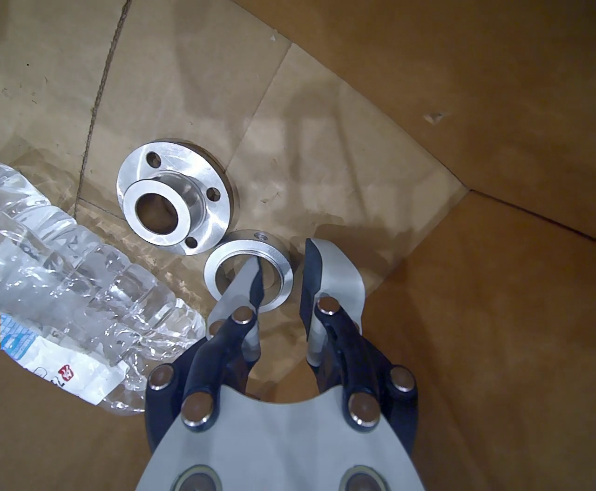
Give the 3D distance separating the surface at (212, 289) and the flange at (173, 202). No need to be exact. ~0.06 m
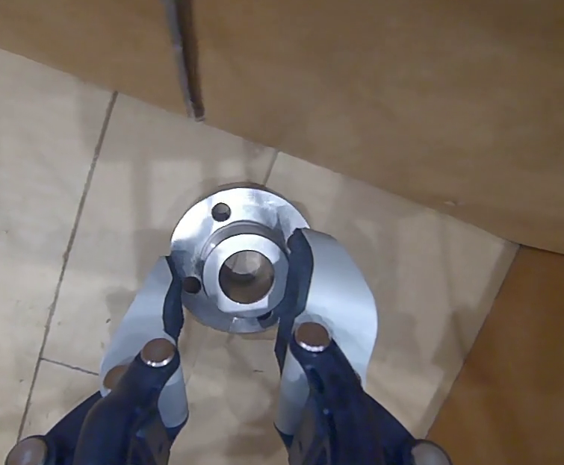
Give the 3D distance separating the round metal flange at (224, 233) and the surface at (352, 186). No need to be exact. ~0.06 m
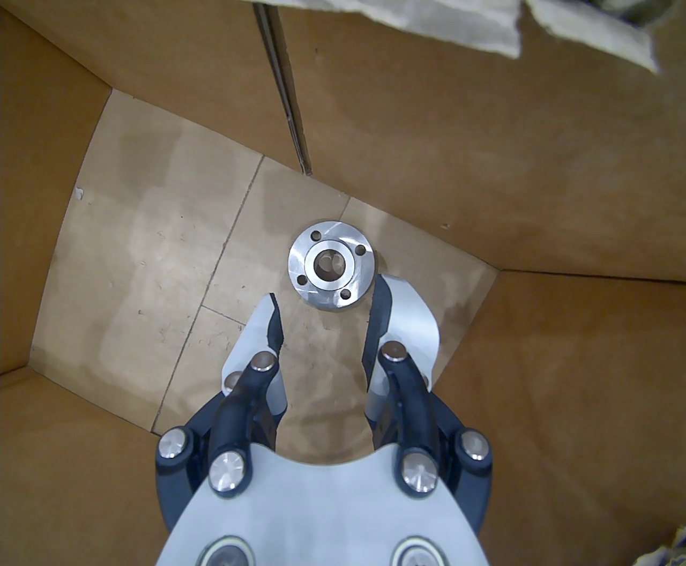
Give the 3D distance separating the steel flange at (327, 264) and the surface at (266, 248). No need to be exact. ~0.04 m
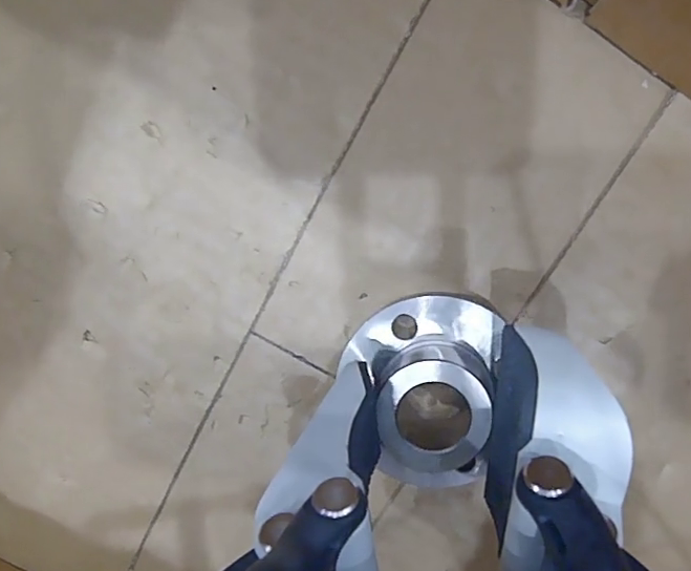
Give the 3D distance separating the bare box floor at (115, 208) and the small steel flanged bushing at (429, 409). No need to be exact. ~0.10 m
